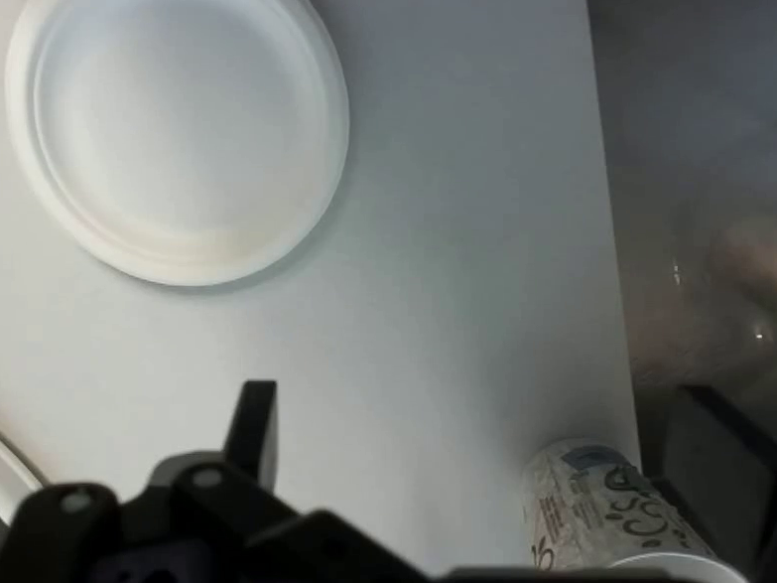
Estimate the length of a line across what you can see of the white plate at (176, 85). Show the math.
Actual span ≈ 15.3 cm
Opposite edges: (11, 130), (347, 130)
Apparent span = 347 - 11 = 336 px
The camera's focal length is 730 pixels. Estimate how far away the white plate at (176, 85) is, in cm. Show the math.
Depth = focal length × actual span / apparent span = 730 × 15.3 / 336 = 33.2 cm
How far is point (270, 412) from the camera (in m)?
0.143
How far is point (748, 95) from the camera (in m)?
0.484
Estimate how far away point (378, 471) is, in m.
0.402
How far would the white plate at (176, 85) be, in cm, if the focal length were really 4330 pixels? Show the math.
Depth = focal length × actual span / apparent span = 4330 × 15.3 / 336 = 197.2 cm
